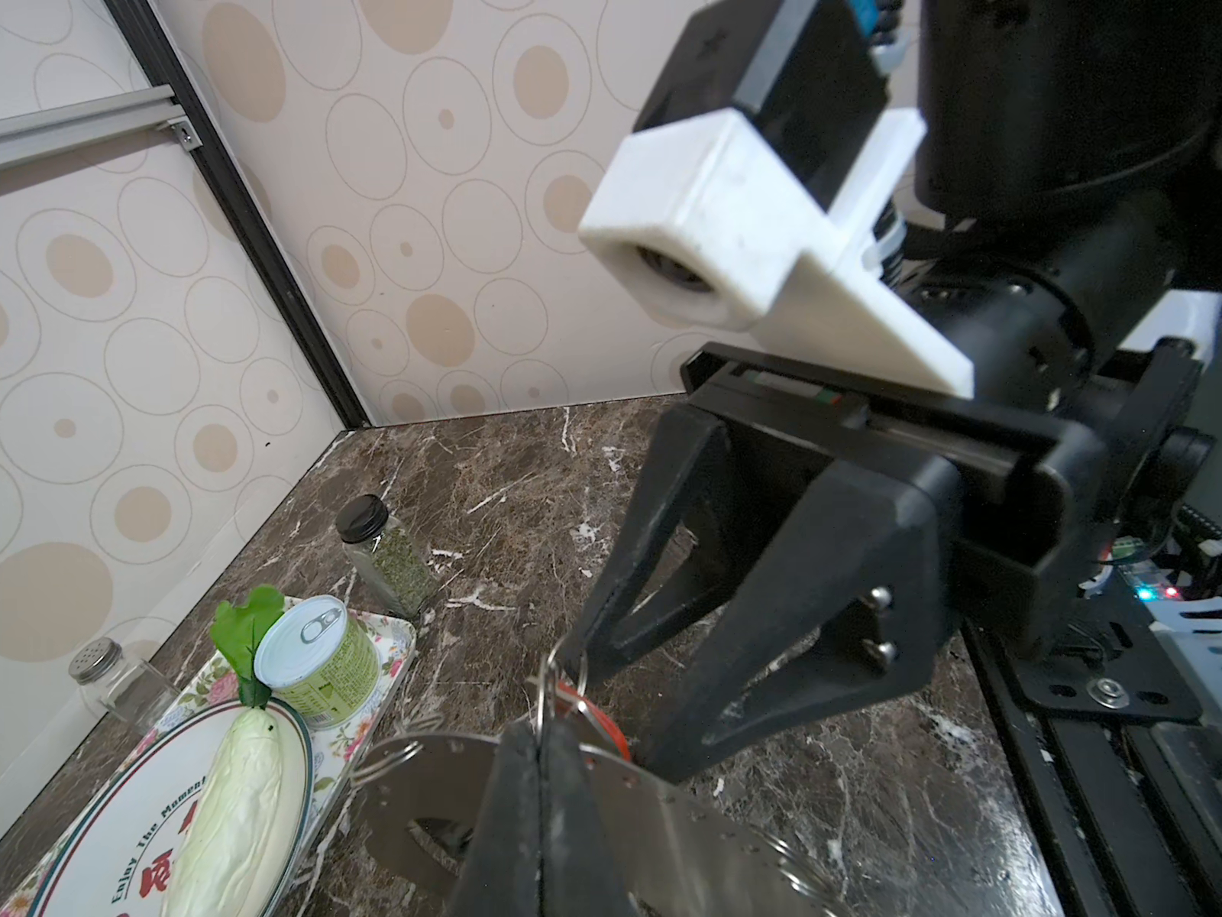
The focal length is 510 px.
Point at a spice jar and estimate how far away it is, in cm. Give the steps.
Pixel: (406, 594)
Edges: (353, 499), (418, 612)
Size in the image = √((418 - 353)² + (612 - 499)²) = 130 px
True size ≈ 11.3 cm
Distance = focal length · true size / size in the image = 510 · 11.3 / 130 = 44.3 cm
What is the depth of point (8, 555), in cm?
47.0
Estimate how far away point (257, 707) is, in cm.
38.2
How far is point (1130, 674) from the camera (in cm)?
27.3
